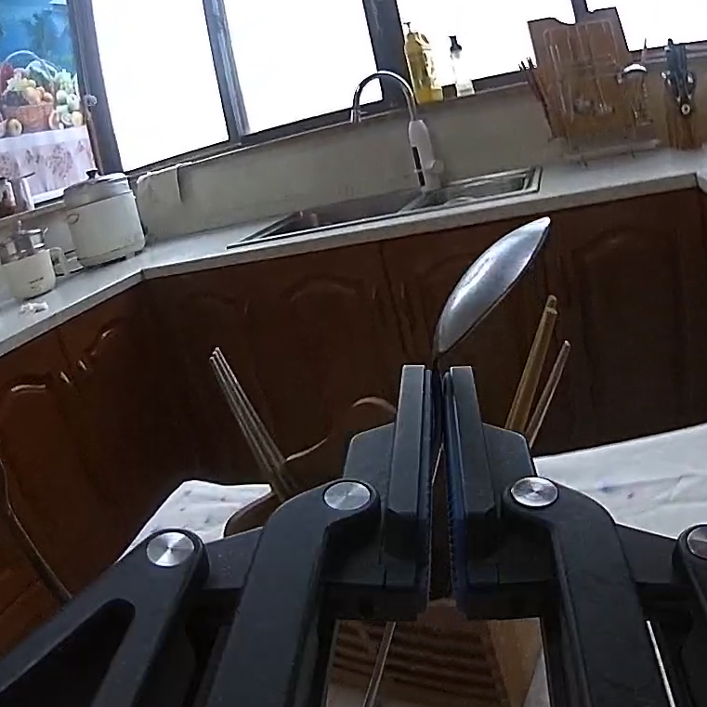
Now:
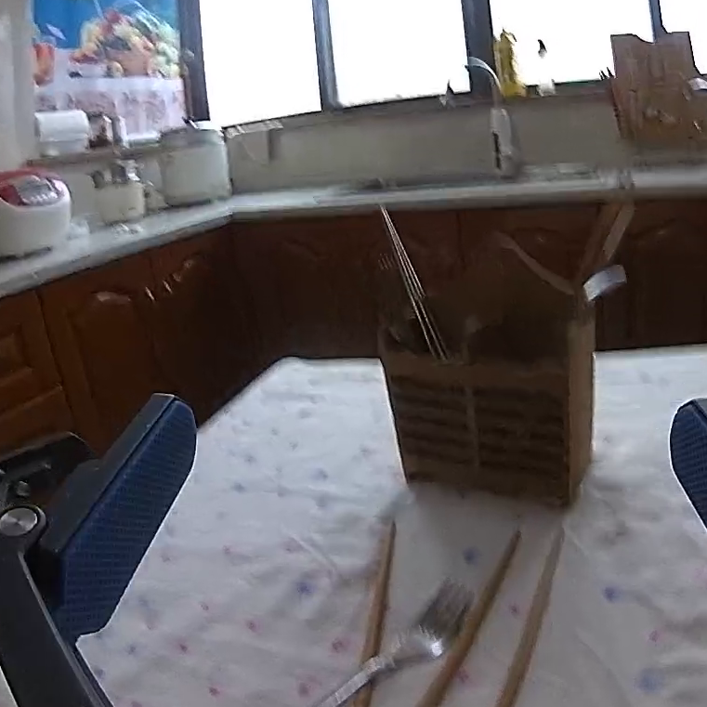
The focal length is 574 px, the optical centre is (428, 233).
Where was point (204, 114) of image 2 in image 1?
[113, 158]
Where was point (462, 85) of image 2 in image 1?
[373, 95]
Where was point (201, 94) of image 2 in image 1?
[108, 138]
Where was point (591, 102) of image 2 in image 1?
[515, 98]
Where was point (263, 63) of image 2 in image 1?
[168, 96]
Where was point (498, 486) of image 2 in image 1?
[421, 695]
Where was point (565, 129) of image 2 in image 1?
[490, 132]
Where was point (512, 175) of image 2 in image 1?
[437, 190]
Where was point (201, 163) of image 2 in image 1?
[109, 217]
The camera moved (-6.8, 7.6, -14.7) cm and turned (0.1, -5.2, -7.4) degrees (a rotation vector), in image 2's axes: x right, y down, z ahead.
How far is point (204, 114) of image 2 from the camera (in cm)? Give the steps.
Same point in image 1: (113, 158)
Lens distortion: too large to triangulate
Depth by eye ≈ 244.5 cm
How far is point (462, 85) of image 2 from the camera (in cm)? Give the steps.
Same point in image 1: (373, 95)
Lens distortion: small
Without the rotation = (373, 95) rotated by (-0.1, 5.2, 7.4) degrees = (443, 94)
Parallax in x = 443 - 462 = -19 px
Pixels from centre = 443 - 428 = 15 px
Depth = (focal length · move right - pixels from centre · move ahead) / parallax = (574 · (-6.8) - 15 · (-14.7)) / (-19) = (-3903.2 - (-220.5)) / (-19) = -3682.7 / (-19) = 193.8 cm
